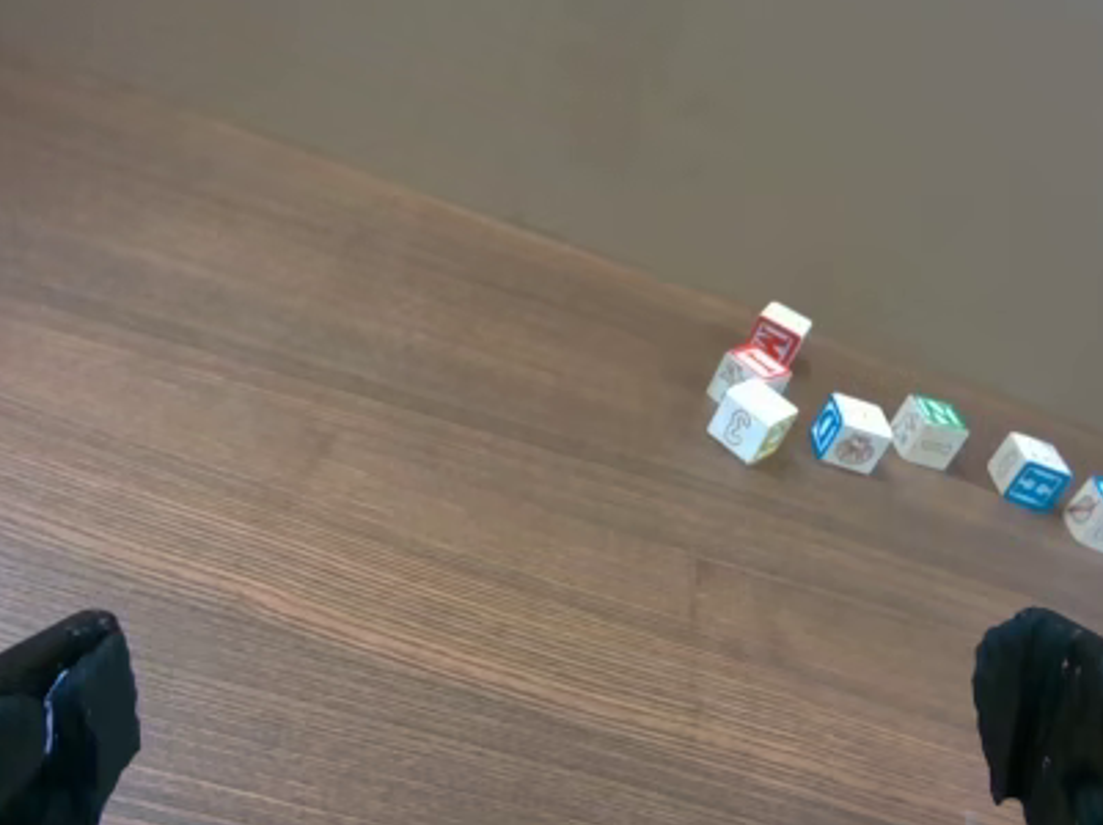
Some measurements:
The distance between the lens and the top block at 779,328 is 55.8 centimetres.
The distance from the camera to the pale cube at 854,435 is 48.0 centimetres.
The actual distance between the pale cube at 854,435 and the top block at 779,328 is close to 10.0 centimetres.
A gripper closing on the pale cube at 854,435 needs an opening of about 3.9 centimetres.
